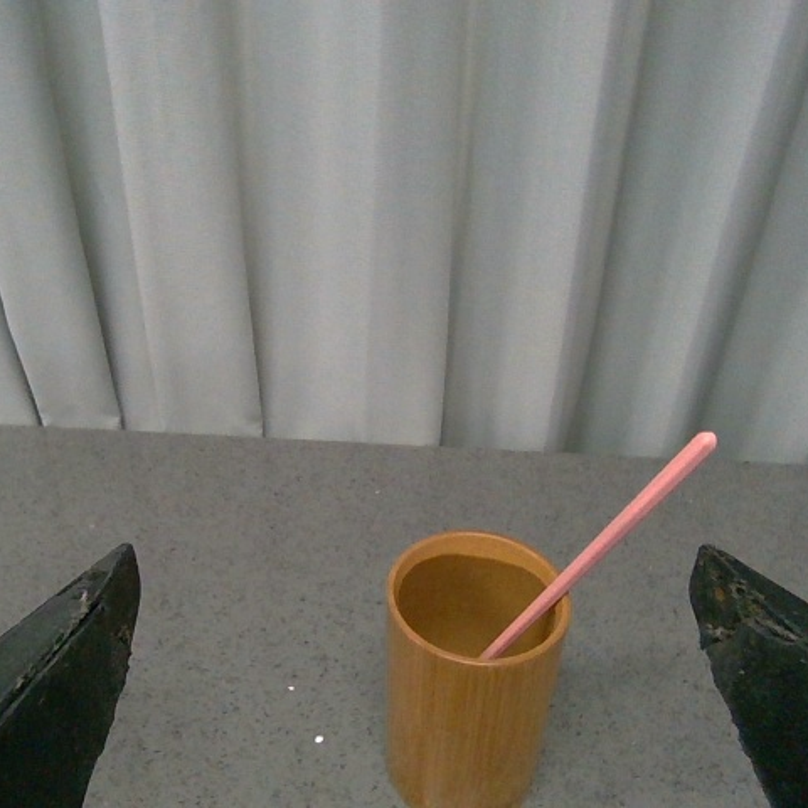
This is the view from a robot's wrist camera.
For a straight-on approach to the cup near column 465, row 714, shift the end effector 4.4 cm right and 19.3 cm down.
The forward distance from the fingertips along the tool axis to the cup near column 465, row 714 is 11.2 cm.
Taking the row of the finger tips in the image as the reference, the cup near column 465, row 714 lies below it.
